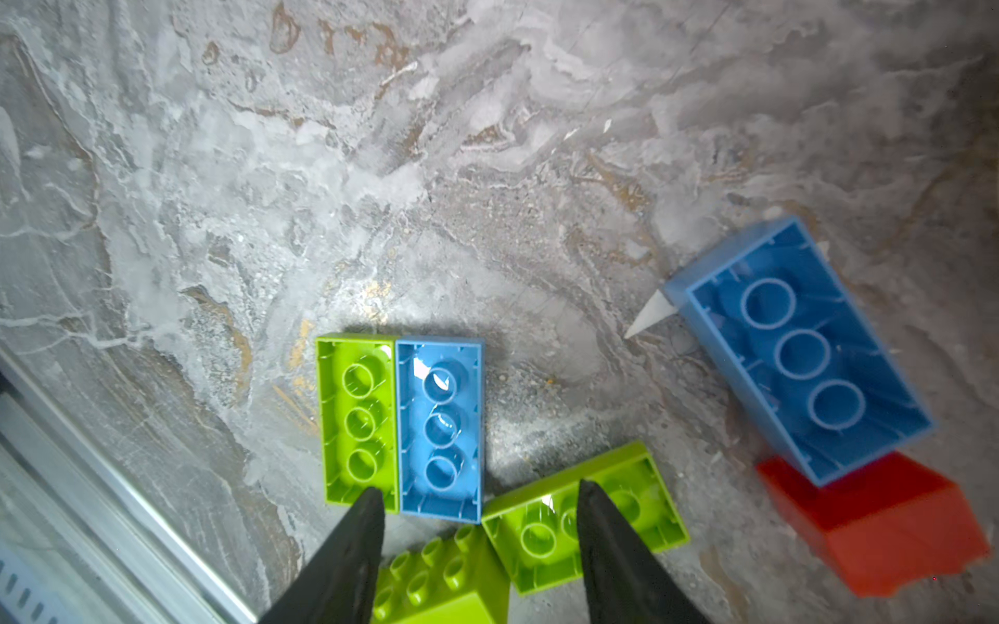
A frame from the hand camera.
- Considering the red brick located at (x=875, y=524) and the blue brick located at (x=438, y=427), which is closer to the gripper's fingertip position?
= blue brick
- Using the wrist camera's axes, express the position of the lime brick located at (x=357, y=421) relative to the red brick located at (x=875, y=524) as left/right, up/down and forward/back distances. (Unit: centimetres) Positive means right and up and forward.
= (-15.0, +0.9, +4.9)
